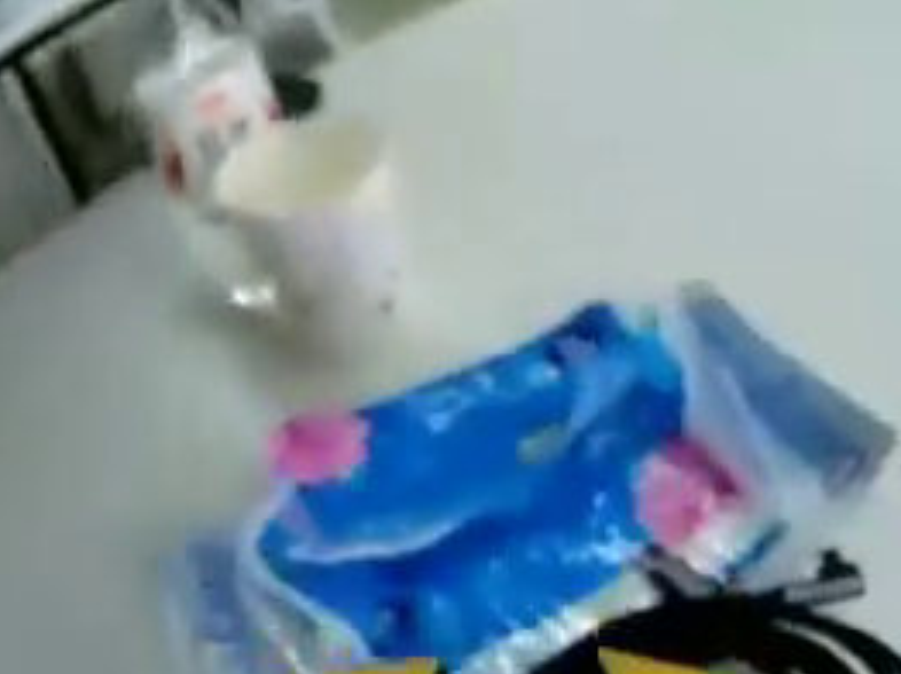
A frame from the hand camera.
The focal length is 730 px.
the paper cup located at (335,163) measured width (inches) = 2.1
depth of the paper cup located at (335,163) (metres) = 0.258
